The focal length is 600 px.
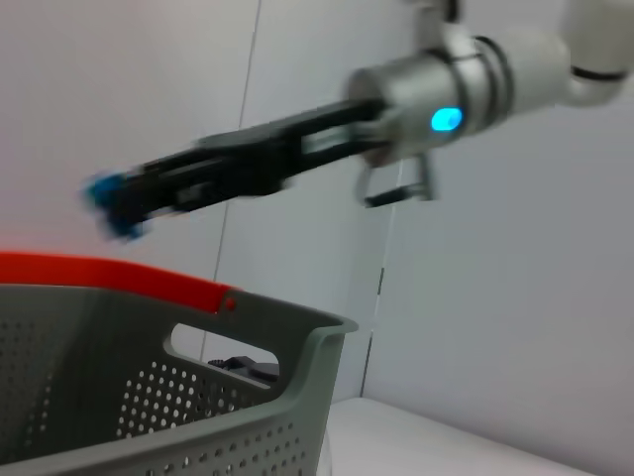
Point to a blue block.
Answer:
(104, 191)

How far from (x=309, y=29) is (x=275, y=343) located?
0.416m

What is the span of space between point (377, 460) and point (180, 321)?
343mm

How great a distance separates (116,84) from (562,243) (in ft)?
2.041

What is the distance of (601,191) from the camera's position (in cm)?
81.6

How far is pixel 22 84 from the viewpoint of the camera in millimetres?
435

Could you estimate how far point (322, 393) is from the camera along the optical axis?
35.0 cm

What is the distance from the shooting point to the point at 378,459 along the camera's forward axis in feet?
2.311

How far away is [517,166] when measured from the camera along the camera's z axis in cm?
87.1

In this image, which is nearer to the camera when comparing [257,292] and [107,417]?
[107,417]

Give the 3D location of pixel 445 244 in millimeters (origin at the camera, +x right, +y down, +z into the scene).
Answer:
(204, 4, 916)

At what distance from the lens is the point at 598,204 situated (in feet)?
2.683

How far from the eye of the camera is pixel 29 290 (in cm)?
45.3

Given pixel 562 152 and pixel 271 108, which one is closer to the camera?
pixel 271 108

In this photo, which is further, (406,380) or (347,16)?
(406,380)

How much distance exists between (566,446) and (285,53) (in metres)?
0.631

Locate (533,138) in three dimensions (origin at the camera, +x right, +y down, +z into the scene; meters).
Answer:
(0.315, -0.147, 0.862)

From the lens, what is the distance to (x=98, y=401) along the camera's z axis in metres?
0.491
